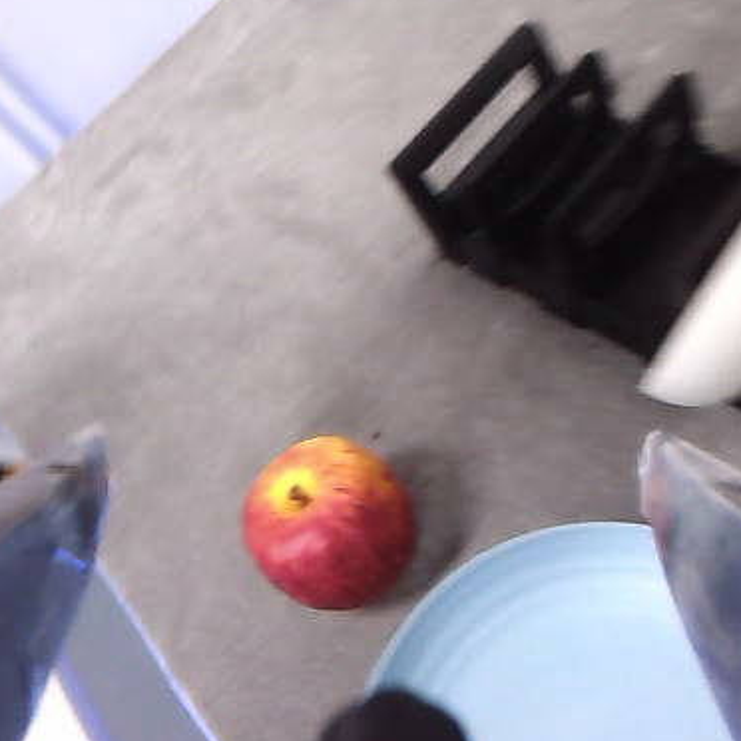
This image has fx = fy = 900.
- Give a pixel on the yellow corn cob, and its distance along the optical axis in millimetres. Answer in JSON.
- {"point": null, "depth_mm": null}
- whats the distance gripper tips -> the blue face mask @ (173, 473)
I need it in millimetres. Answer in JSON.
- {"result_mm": null}
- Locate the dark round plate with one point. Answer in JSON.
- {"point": null}
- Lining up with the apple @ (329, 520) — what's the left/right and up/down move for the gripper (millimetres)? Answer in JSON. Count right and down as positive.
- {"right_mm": -21, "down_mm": 155}
